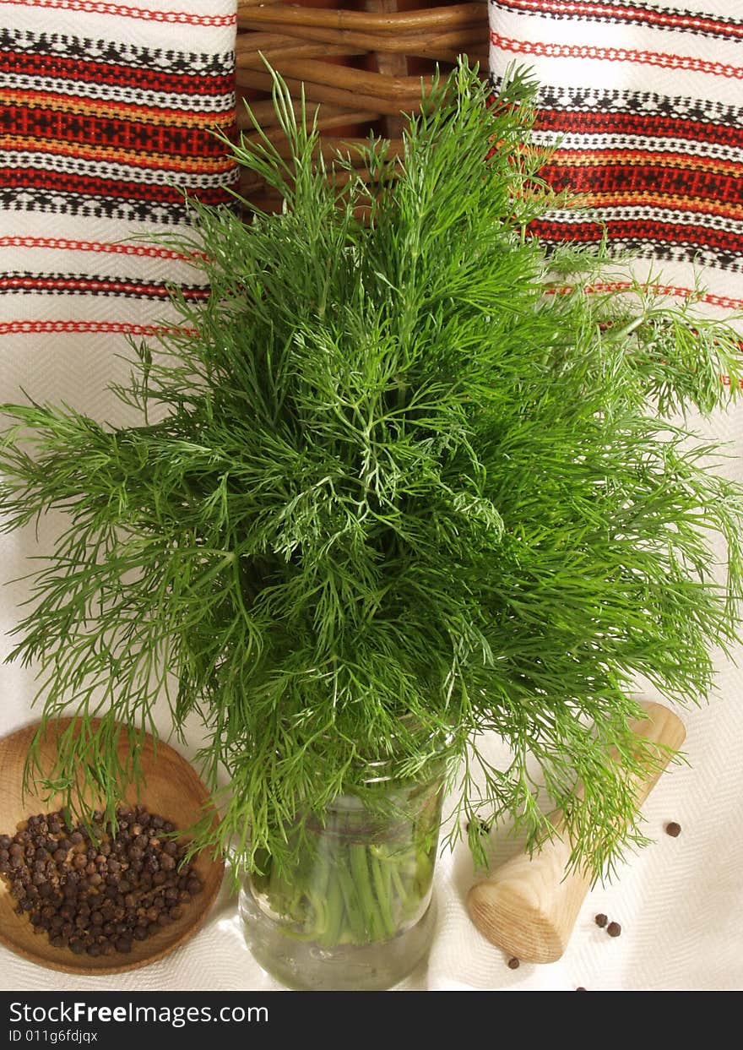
Prompt: In this picture, how far from the camera is the wooden pestle? Reply in plain English.
Response: The camera is 25.4 inches from the wooden pestle.

Prompt: How much length does the wooden pestle have? Reply in plain English.
Response: Roughly 4.4 inches.

